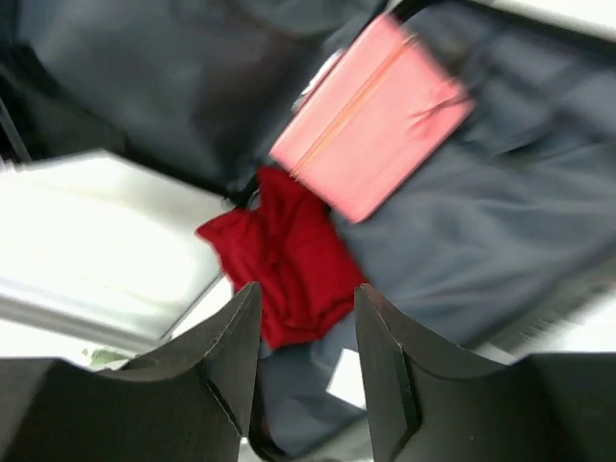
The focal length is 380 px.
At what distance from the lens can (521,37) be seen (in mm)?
320

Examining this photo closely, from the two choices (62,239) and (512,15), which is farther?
(62,239)

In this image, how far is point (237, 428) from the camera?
0.094 meters

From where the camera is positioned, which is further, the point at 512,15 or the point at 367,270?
the point at 367,270

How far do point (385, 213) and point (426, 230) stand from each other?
2.63 inches

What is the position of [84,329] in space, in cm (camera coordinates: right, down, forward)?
(-45.9, 18.7, 74.6)

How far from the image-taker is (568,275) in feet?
0.772

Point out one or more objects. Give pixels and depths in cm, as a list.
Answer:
- box (371, 115): 41.2 cm

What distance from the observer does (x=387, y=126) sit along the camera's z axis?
0.415m

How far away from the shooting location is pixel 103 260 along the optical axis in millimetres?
709

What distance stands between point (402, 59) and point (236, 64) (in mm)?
203

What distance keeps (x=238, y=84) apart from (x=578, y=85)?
0.372 metres

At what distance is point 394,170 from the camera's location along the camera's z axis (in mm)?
434

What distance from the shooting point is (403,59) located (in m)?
0.391

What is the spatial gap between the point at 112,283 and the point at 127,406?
802mm

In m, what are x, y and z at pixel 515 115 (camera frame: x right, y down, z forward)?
(0.196, -0.117, 0.368)

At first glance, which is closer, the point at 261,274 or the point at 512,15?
the point at 512,15

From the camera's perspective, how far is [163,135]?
52.7cm
